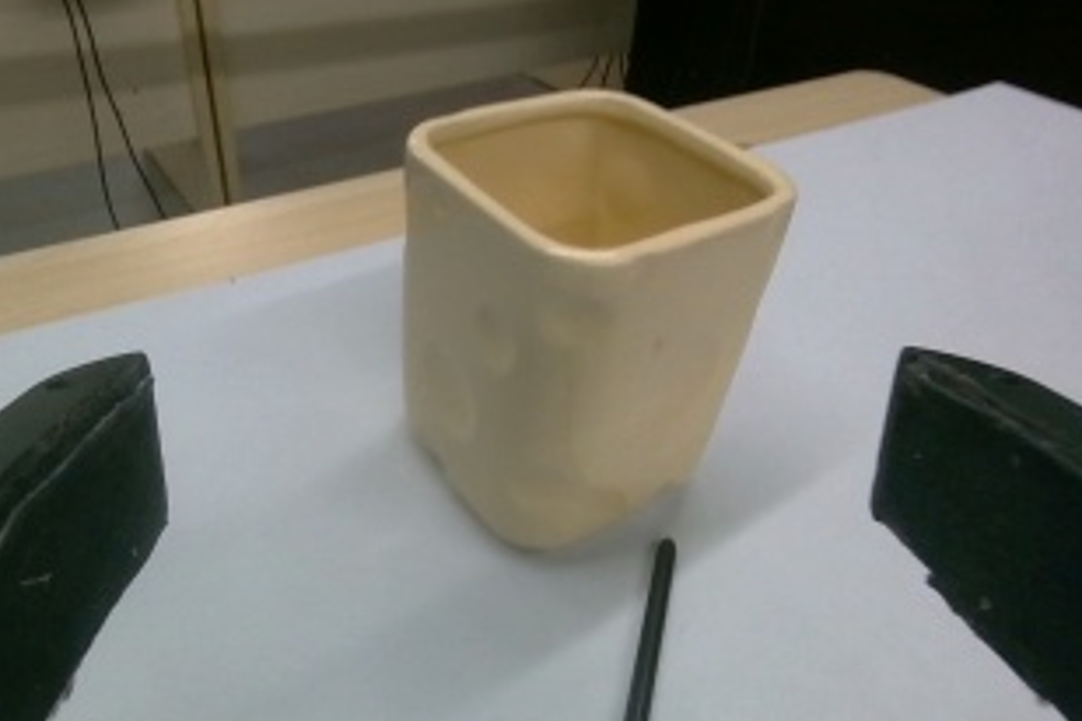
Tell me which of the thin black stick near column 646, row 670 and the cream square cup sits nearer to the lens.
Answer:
The thin black stick
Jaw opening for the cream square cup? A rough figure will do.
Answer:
10 centimeters
